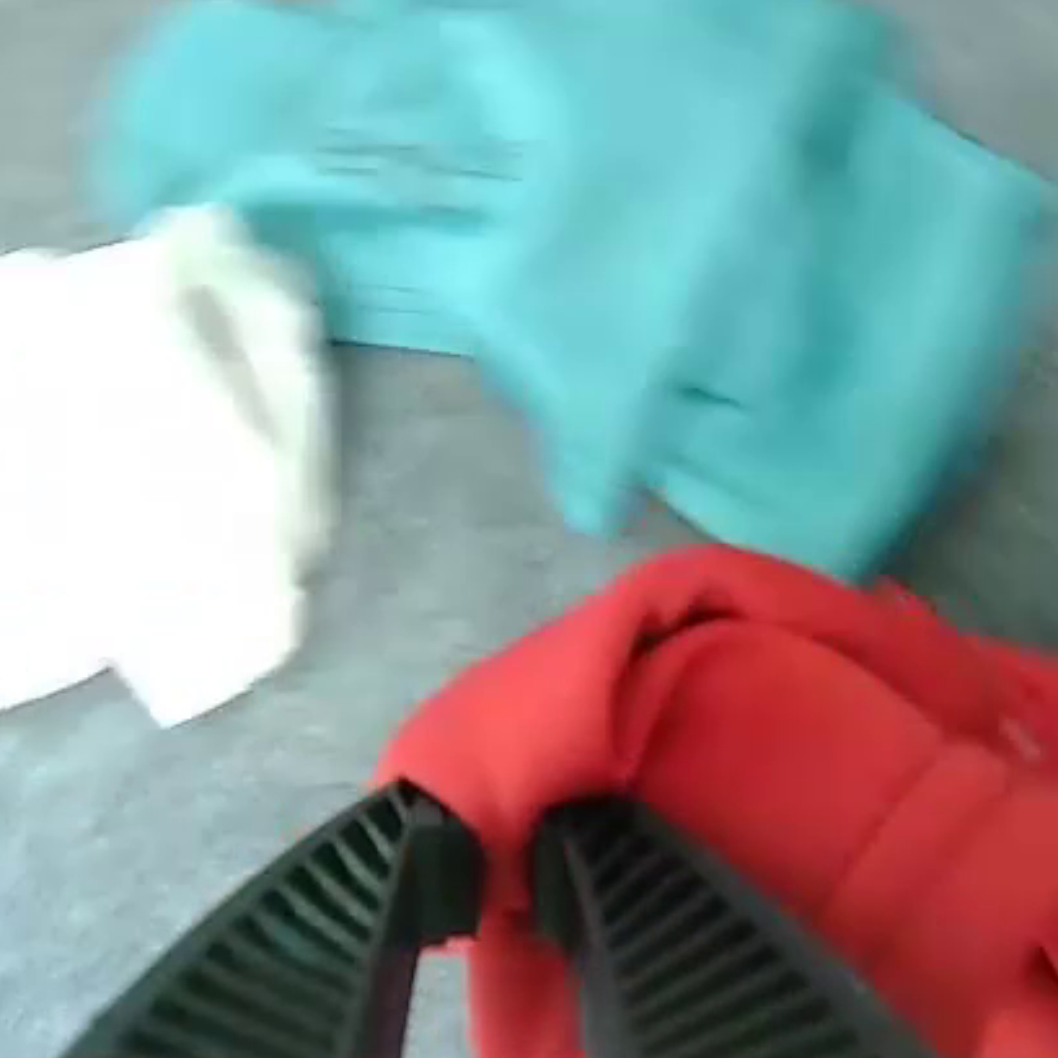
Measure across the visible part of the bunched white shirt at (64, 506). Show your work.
Physical size: about 12.3 cm
Edge pixels: (64, 254), (64, 686)
Size in pixels = 686 - 254 = 432 px
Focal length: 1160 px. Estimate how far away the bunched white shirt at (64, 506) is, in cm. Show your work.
Distance = focal length * physical size / size in pixels = 1160 * 12.3 / 432 = 33.0 cm
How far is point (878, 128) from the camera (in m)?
0.285
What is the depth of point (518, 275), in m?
0.279
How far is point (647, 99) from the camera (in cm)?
27.0
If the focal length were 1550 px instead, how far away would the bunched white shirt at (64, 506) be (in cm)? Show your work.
Distance = focal length * physical size / size in pixels = 1550 * 12.3 / 432 = 44.1 cm
